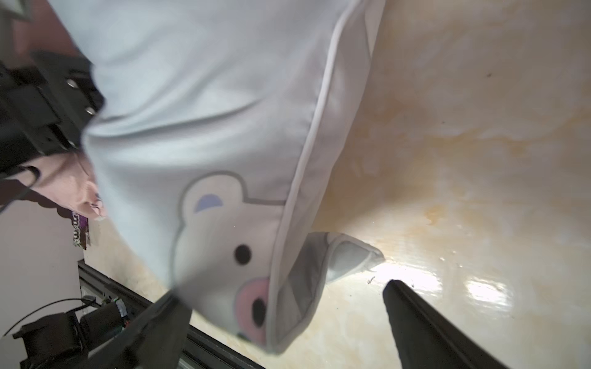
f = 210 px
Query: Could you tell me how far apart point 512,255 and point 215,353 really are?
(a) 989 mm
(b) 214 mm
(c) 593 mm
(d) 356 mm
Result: (d)
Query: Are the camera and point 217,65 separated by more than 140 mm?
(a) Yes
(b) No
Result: (b)
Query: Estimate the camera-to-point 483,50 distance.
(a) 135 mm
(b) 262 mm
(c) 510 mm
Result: (a)
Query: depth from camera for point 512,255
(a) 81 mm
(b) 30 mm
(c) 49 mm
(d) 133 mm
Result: (d)
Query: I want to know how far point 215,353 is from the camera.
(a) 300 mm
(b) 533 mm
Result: (a)
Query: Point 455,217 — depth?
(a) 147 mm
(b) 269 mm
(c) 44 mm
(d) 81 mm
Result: (a)
